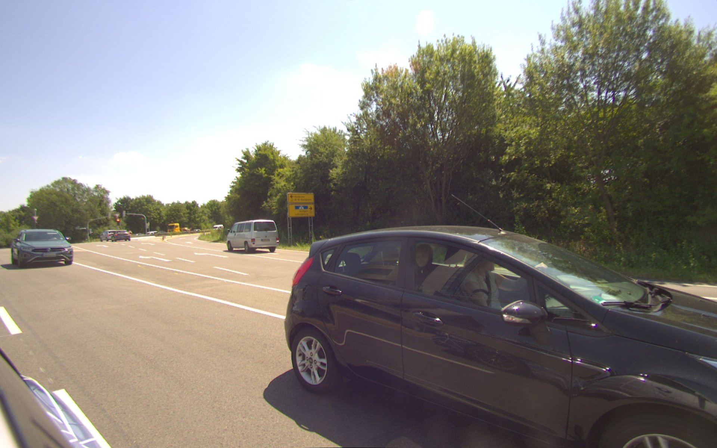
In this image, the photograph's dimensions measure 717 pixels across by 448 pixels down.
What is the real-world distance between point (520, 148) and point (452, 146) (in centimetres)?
514

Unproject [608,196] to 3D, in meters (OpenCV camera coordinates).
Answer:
(10.70, -1.08, 15.59)

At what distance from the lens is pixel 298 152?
3486 centimetres

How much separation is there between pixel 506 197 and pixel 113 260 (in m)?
20.1

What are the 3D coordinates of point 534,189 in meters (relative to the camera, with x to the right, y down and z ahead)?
(9.45, -1.71, 19.44)

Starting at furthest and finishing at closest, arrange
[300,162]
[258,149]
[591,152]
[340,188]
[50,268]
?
1. [258,149]
2. [300,162]
3. [340,188]
4. [591,152]
5. [50,268]

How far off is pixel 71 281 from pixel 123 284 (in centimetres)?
199

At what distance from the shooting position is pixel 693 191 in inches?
598

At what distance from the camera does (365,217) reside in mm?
29604

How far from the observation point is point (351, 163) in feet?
89.4

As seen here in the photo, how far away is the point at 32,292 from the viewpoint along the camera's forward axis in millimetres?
9153

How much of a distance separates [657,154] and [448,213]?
10.6 m

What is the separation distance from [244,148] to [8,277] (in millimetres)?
32505

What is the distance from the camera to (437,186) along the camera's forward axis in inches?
931

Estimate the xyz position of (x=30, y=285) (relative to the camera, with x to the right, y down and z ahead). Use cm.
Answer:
(-886, 168, 1025)

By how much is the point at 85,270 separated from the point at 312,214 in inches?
670

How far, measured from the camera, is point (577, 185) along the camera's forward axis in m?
17.0

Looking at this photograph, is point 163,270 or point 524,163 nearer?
point 163,270

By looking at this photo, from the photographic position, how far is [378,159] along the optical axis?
26.1 metres

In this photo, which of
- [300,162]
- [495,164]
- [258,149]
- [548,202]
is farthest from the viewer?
[258,149]

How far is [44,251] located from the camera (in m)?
16.3

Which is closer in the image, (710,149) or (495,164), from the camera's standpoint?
(710,149)

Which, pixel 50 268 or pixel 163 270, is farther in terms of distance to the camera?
pixel 50 268
